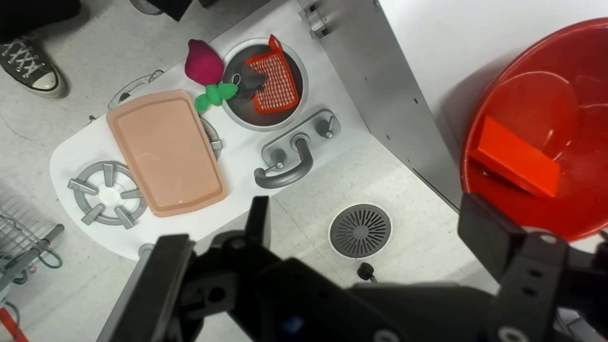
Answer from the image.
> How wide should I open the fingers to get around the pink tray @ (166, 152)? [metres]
0.149 m or so.
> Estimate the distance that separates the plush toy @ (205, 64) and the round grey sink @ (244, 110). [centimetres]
approx 11.3 cm
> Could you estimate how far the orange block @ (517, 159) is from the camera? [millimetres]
It's about 257 mm away.
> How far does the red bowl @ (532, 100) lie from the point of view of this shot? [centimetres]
Close to 26.9 cm.
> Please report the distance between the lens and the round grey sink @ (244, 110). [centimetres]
65.3 cm or so.
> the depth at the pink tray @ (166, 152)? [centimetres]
The camera is 62.6 cm from the pink tray @ (166, 152).
